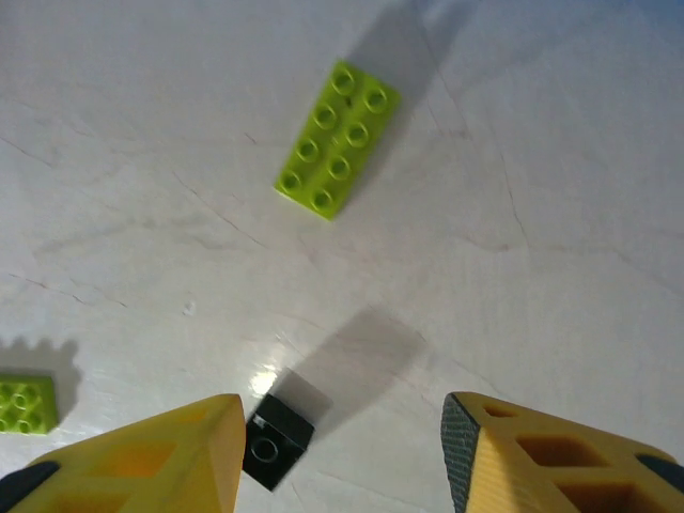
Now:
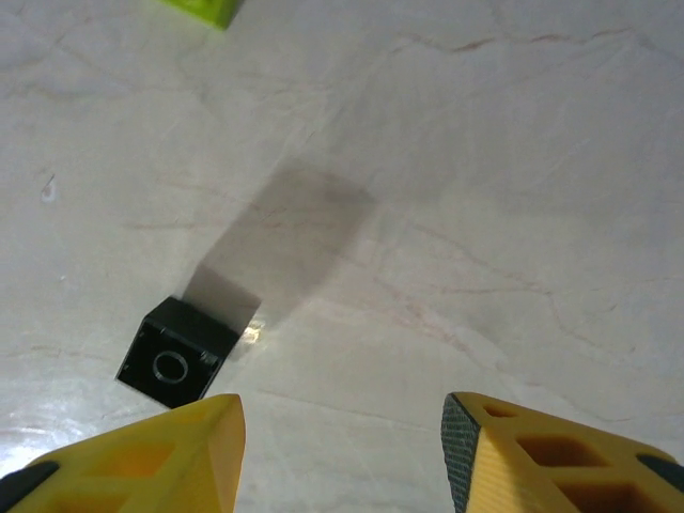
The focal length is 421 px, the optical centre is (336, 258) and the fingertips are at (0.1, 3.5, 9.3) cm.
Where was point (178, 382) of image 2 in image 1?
[270, 462]
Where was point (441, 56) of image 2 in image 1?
[483, 252]
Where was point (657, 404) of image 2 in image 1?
out of view
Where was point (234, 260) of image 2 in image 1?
[317, 371]
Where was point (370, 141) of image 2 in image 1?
[427, 301]
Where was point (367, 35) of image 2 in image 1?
[432, 234]
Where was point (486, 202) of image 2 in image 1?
[509, 351]
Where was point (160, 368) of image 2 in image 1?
[258, 450]
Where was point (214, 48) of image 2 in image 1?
[324, 230]
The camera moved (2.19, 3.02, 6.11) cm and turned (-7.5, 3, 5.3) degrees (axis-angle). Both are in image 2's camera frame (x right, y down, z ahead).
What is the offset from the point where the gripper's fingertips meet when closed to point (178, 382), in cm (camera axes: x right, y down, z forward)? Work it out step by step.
Same point in image 1: (270, 462)
Lens distortion: small
With the camera's turn undone = (270, 462) rotated by (7.5, -3, -5.3) degrees = (267, 405)
Shift in x = 267 - 178 = 89 px
Pixels from centre = 267 - 336 = -69 px
Depth = (focal length * move right - pixels from centre * move ahead) / shift = (421 * 2.19 - (-69) * 6.11) / 89 = (921.99 - (-421.59)) / 89 = 1343.58 / 89 = 15.1 cm
Right of the camera = (x - centre x) * depth / focal length = (178 - 336) * 15.1 / 421 = -5.7 cm
Down from the camera = (y - centre y) * depth / focal length = (382 - 258) * 15.1 / 421 = 4.4 cm
From the fingertips = (right, down, depth) - fingertips = (-5.7, 4.4, 15.1) - (0.1, 3.5, 9.3) = (-5.8, 0.9, 5.8) cm
Is that point where the fingertips would close? no
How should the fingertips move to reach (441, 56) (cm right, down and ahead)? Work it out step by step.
Same point in image 1: (483, 252)
Lens distortion: small
With the camera's turn undone = (483, 252) rotated by (7.5, -3, -5.3) degrees = (457, 185)
Shift in y = 185 - 56 = 129 px
Pixels from centre = 185 - 258 = -73 px
Depth = (focal length * move down - pixels from centre * move ahead) / shift = (421 * 3.02 - (-73) * 6.11) / 129 = (1271.42 - (-446.03)) / 129 = 1717.45 / 129 = 13.3 cm
Right of the camera = (x - centre x) * depth / focal length = (441 - 336) * 13.3 / 421 = 3.3 cm
Down from the camera = (y - centre y) * depth / focal length = (56 - 258) * 13.3 / 421 = -6.4 cm
From the fingertips = (right, down, depth) - fingertips = (3.3, -6.4, 13.3) - (0.1, 3.5, 9.3) = (3.2, -9.9, 4.0) cm
Is that point where the fingertips would close? no
